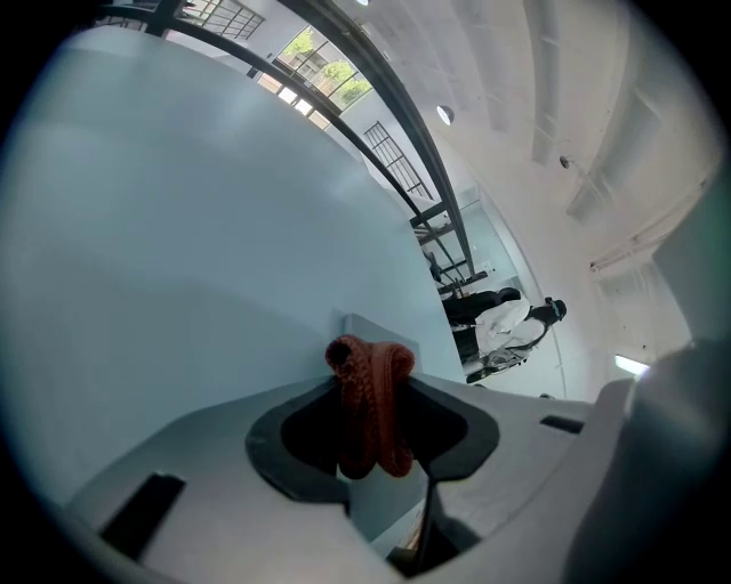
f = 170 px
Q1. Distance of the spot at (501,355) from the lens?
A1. ~114.1cm

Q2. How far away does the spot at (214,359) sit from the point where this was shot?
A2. ~7.4cm

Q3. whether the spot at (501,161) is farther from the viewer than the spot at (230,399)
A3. Yes

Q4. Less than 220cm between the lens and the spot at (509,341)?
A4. Yes

